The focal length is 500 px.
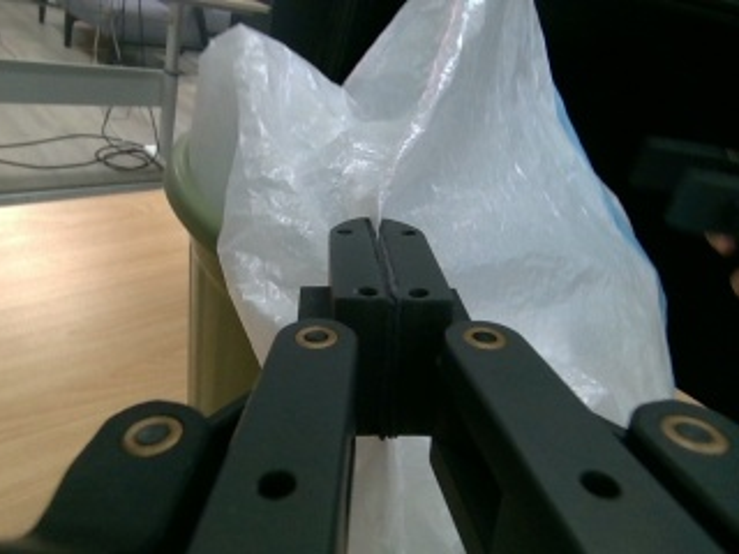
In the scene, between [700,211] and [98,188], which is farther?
[98,188]

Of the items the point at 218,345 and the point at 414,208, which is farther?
the point at 218,345

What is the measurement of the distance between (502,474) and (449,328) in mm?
25

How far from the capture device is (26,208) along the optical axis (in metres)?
0.48

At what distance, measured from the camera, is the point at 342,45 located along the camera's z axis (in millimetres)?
1539

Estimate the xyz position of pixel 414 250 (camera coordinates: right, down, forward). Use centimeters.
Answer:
(0.9, -0.6, 10.6)

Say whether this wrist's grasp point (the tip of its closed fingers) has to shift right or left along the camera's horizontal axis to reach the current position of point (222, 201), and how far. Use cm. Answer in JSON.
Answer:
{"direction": "left", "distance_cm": 5.0}

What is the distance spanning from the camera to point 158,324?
0.40 m

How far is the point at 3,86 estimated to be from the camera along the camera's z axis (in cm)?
151.6

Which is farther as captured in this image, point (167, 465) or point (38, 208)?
point (38, 208)

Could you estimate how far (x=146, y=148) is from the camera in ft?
6.88

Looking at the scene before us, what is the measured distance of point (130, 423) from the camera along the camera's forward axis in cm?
5.9

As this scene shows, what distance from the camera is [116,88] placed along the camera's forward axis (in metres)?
1.77

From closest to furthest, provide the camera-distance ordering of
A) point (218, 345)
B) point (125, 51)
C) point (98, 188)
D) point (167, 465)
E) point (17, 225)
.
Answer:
point (167, 465) → point (218, 345) → point (17, 225) → point (98, 188) → point (125, 51)

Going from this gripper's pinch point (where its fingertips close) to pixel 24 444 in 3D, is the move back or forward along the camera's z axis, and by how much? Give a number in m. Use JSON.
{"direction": "forward", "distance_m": 0.174}

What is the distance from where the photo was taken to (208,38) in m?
3.32

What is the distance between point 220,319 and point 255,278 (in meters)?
0.07

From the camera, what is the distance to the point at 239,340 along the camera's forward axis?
200 mm

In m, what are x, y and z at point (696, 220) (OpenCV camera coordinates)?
(0.151, -0.026, 0.239)

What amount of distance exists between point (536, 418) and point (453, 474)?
22 mm

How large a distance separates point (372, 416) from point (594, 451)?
0.136ft

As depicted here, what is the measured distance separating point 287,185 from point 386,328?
67mm

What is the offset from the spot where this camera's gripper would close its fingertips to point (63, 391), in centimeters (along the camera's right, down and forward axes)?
(-20.2, 8.1, 21.2)

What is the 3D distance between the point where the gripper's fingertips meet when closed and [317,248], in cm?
2.9

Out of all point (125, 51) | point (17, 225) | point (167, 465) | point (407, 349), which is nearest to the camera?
point (167, 465)

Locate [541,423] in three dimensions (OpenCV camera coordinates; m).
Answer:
(0.020, 0.017, 0.060)

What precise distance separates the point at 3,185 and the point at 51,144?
16.62 inches
